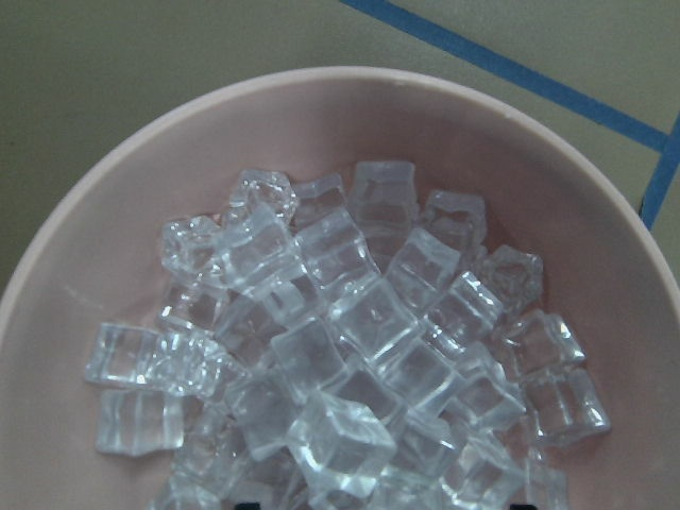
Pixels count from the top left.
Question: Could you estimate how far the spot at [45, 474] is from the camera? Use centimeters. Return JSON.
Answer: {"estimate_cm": 15.1}

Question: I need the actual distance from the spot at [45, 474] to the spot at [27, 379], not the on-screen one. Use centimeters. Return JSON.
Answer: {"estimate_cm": 3.2}

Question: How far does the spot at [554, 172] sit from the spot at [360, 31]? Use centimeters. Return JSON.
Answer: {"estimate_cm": 13.2}

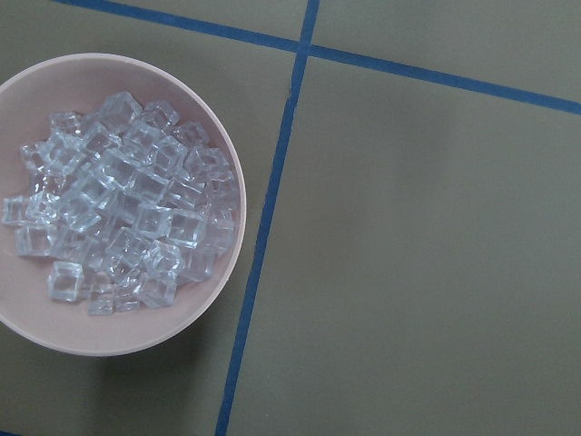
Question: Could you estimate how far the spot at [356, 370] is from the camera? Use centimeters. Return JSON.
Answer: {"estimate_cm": 38.2}

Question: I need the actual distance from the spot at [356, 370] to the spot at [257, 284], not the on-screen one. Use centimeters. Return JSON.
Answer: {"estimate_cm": 11.9}

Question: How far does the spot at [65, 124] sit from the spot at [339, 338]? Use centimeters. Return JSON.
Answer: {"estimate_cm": 29.0}

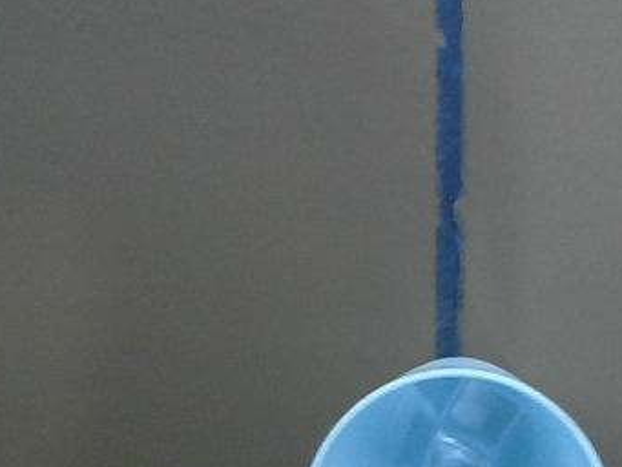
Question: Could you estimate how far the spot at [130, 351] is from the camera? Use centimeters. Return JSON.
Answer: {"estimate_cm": 31.2}

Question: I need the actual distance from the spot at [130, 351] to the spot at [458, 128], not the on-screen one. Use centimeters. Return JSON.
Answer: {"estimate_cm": 13.9}

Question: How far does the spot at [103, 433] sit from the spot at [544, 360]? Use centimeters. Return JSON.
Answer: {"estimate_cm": 15.6}

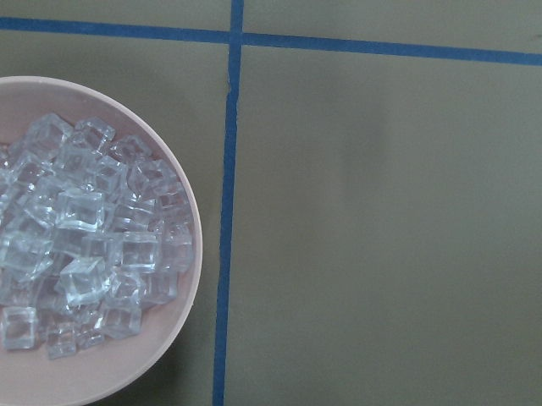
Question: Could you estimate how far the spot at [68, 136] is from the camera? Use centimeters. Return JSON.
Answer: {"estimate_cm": 27.9}

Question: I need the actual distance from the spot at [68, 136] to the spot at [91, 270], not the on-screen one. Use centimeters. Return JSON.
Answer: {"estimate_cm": 9.7}

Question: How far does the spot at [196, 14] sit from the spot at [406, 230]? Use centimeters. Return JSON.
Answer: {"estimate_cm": 25.5}

